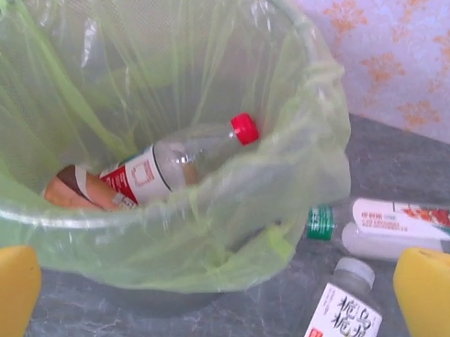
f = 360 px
Question: Trimming the image from the top edge downward, which of the red-capped bottle at column 172, row 164 or the grey-capped bottle at column 343, row 316 stays visible longer?
Answer: the grey-capped bottle

Question: To come at the red-capped bottle at column 172, row 164 from its side facing away from the gripper, should you approach it from its left or right, in the camera's view?
Answer: left

Question: Compared with the spot now at the image centre, does the grey-capped bottle at column 343, row 316 slip out of the picture later or earlier when the camera turns left?
Answer: earlier

Question: In a mirrored, selfie-style preview of this shot, which way from the red-capped bottle at column 172, row 164 is the brown bottle at column 75, row 186: left or right?
Answer: right

Question: Suppose a detector swapped the horizontal pixel positions of the green-capped bottle at column 398, row 222 and the brown bottle at column 75, row 186, with x growing rightward. Would the x-value it gives the brown bottle at column 75, row 186 be too large or too small?
Answer: too large

Question: Between the grey-capped bottle at column 343, row 316 and the image centre, which has the larger pixel x-coordinate, the centre or the object?
Answer: the object

